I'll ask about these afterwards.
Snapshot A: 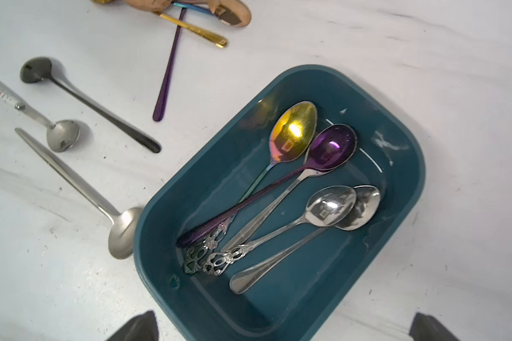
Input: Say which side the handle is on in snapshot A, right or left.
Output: left
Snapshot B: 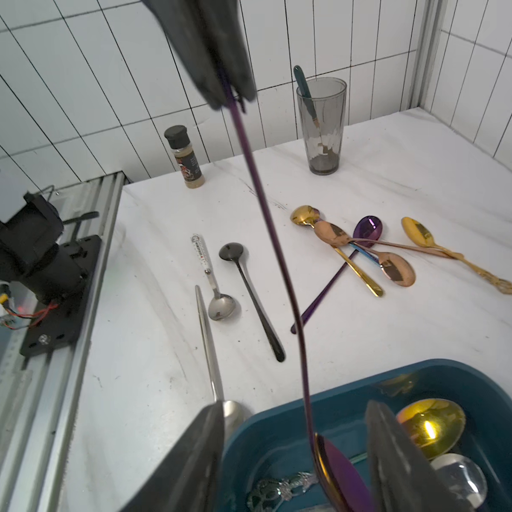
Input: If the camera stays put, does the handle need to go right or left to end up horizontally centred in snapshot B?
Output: left
